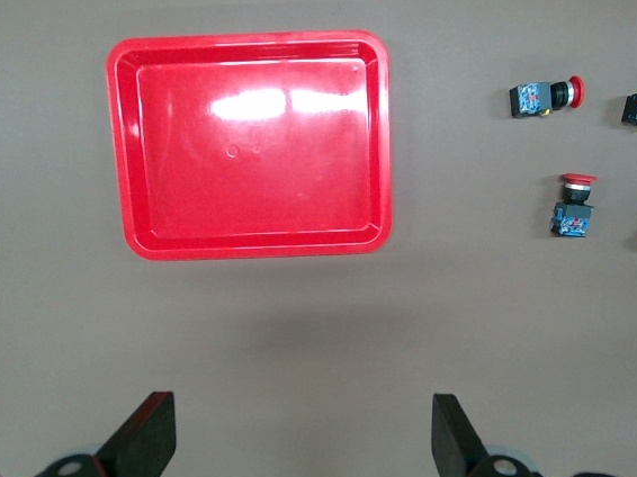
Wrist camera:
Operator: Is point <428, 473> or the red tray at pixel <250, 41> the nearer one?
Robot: red tray at pixel <250, 41>
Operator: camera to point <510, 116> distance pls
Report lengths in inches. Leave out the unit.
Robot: 21.3
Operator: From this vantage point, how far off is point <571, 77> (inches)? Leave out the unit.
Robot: 20.9
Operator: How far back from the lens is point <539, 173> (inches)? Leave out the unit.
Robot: 21.7
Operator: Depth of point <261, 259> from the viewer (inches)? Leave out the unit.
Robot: 22.7
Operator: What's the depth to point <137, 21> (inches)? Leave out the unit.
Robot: 20.9
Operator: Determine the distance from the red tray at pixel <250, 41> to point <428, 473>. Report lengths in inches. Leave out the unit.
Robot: 24.6
